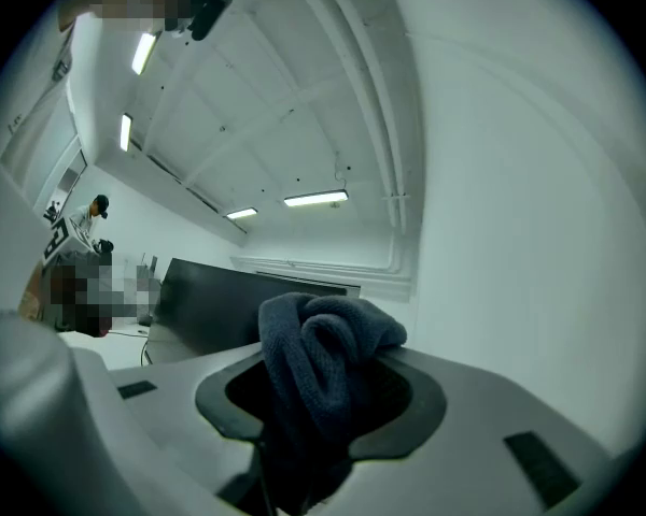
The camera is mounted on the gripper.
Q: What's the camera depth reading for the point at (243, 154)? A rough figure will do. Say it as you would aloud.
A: nine feet
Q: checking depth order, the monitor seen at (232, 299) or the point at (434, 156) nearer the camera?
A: the monitor seen at (232, 299)
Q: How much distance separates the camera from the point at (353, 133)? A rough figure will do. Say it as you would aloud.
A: six feet
